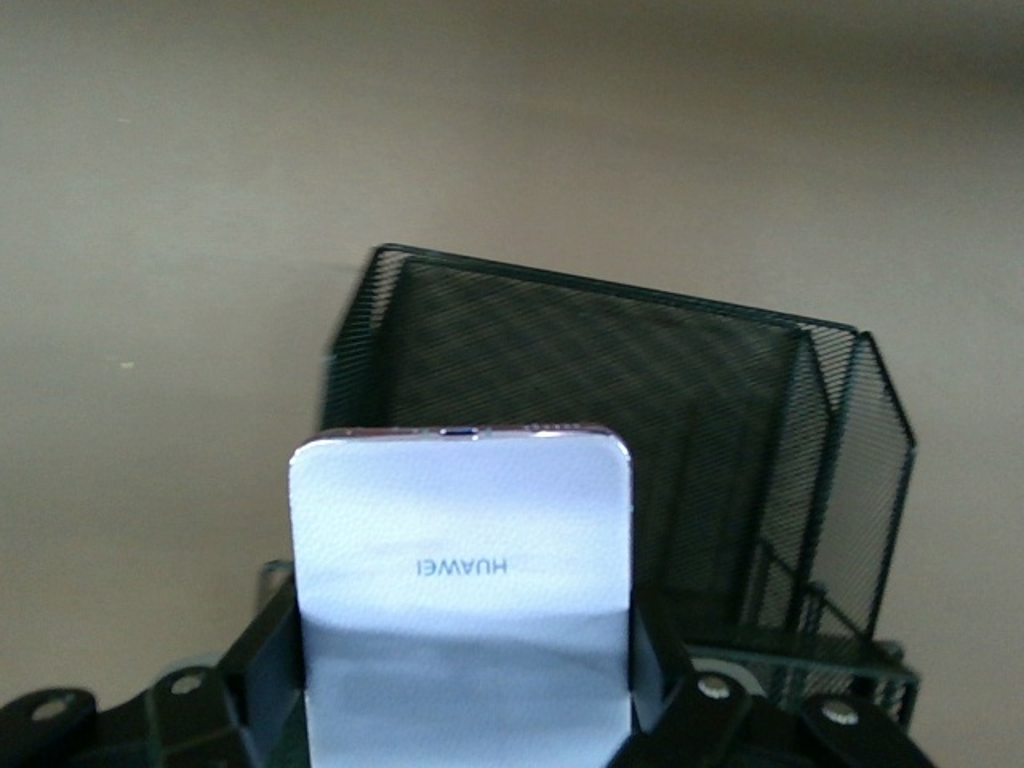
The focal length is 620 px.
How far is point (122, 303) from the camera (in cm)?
35.6
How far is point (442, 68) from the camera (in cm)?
34.7
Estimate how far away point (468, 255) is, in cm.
36.0
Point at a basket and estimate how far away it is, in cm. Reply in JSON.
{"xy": [607, 368], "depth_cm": 36.8}
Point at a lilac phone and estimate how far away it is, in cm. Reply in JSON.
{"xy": [461, 592], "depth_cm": 13.0}
